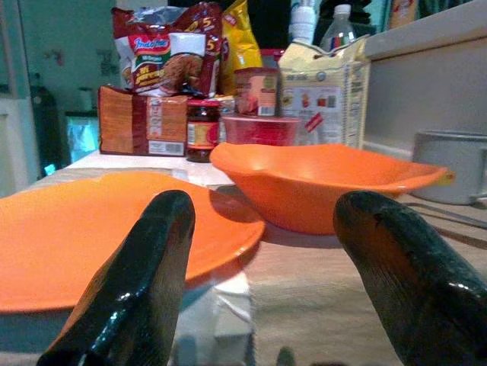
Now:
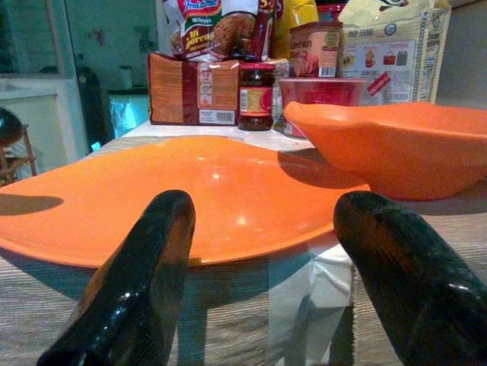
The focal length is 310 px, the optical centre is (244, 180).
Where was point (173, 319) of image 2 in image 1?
on the gripper
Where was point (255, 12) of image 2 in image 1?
[202, 54]
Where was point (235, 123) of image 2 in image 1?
[184, 155]
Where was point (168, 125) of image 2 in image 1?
[117, 155]
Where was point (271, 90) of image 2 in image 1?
[217, 124]
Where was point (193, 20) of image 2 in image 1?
[143, 57]
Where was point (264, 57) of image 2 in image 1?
[211, 94]
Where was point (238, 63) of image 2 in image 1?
[186, 99]
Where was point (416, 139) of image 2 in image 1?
[303, 187]
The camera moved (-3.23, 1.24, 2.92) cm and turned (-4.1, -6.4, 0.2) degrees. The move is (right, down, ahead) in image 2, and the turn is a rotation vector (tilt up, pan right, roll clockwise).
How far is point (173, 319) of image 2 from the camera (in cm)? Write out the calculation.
Match in image 1: it moves with the camera, so can't triangulate
Depth ≈ 7.6 cm
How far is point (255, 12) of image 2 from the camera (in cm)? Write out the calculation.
Match in image 1: (202, 54)
Lens distortion: small
Corrected for the turn = (202, 54) rotated by (4.1, 6.4, -0.2) degrees = (236, 29)
Parallax in x = 236 - 255 = -19 px
Pixels from centre = 236 - 244 = -8 px
Depth = (focal length · move right - pixels from centre · move ahead) / parallax = (310 · (-3.23) - (-8) · 2.92) / (-19) = (-1001.3 - (-23.36)) / (-19) = -977.94 / (-19) = 51.5 cm
